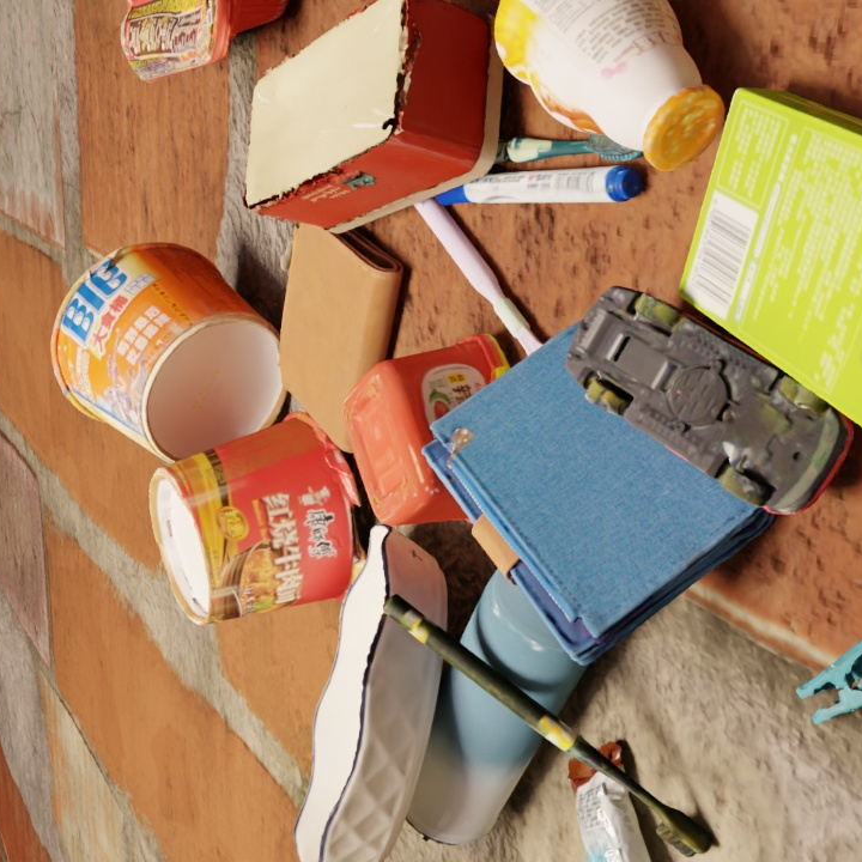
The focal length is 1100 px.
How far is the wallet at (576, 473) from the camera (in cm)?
48.1
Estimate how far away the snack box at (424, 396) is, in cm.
57.9
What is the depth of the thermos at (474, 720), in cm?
56.9
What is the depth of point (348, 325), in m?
0.69
